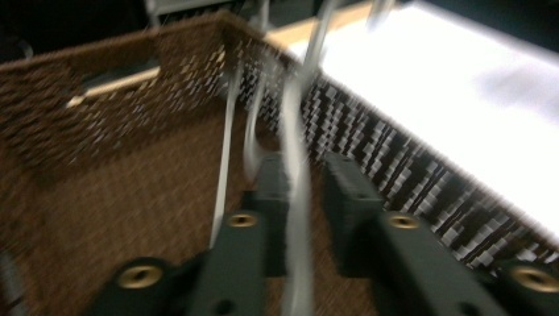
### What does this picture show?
A black gripper reaches into a brown woven-look basket, with blurred pale strands hanging in front of it and a bright white surface beyond the basket.

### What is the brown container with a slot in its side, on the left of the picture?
It is a basket with a woven-look pattern.

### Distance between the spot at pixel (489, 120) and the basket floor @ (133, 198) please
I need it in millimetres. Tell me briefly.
roughly 511 mm

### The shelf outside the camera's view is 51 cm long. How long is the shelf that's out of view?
51 cm

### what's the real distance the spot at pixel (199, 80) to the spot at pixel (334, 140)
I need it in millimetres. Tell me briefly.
About 196 mm, straight-line.

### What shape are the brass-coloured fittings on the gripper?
They are round, like small rings.

